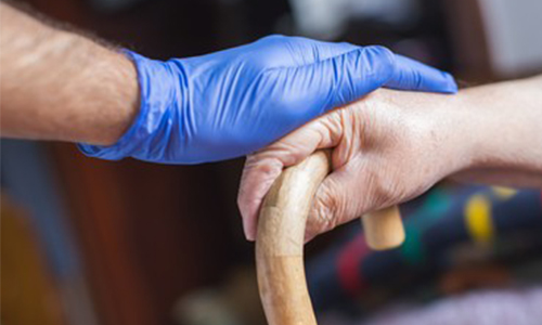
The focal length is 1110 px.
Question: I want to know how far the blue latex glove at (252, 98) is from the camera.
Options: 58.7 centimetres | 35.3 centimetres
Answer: 58.7 centimetres

